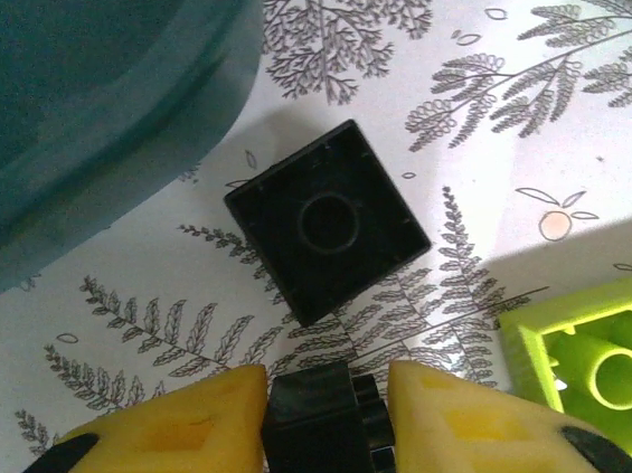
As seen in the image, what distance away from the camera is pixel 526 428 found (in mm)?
64

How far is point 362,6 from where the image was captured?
112 mm

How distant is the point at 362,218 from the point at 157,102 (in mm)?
52

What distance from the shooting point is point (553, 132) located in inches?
4.43

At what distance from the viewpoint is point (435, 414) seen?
0.226 feet

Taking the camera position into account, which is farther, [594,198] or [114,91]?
[594,198]

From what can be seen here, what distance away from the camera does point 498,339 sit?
0.370 feet

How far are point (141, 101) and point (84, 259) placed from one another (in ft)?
0.260

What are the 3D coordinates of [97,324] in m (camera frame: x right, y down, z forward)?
(-0.056, 0.023, 0.112)

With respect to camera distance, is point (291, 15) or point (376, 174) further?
point (291, 15)

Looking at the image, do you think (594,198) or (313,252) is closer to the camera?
(313,252)

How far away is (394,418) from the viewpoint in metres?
0.088

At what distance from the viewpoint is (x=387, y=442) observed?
0.280ft

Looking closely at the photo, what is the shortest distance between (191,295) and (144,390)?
0.027 m

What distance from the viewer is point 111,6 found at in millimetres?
107

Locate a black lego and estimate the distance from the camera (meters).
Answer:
(319,426), 0.081 meters

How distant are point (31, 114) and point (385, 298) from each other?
0.330 ft

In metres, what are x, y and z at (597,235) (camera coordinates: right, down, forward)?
(0.074, 0.000, 0.113)
